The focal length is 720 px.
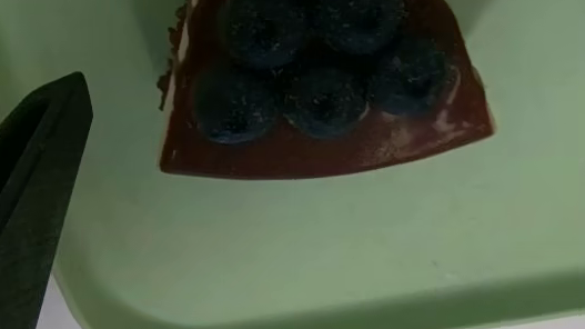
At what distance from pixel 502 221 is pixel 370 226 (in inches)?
1.54

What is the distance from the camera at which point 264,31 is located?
11.8 centimetres

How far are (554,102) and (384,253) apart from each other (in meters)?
0.066

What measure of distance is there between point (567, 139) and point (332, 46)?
10.1 centimetres

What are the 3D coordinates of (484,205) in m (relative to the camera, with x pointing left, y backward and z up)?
(-0.055, -0.207, -0.011)

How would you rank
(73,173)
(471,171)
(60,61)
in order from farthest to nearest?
(471,171)
(60,61)
(73,173)

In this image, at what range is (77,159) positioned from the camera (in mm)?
116

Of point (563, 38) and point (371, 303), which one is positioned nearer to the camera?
point (563, 38)

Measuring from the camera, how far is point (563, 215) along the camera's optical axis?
8.32 inches

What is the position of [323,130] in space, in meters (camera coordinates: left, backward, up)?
(-0.006, -0.127, 0.006)

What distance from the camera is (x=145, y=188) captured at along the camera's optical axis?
0.196 meters

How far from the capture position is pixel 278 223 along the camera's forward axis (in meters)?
0.207

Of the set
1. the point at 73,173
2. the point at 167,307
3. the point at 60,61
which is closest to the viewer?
the point at 73,173

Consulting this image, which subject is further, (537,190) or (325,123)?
(537,190)

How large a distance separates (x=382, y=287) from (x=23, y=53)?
0.406 ft

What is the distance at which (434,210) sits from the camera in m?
0.208

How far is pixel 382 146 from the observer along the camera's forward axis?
13.4cm

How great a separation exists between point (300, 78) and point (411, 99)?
0.020 meters

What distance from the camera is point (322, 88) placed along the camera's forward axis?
12.3 cm

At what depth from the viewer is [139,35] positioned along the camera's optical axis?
0.559 feet

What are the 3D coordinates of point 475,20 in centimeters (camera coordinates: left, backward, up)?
(-4.5, -17.4, 3.5)

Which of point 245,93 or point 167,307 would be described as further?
point 167,307
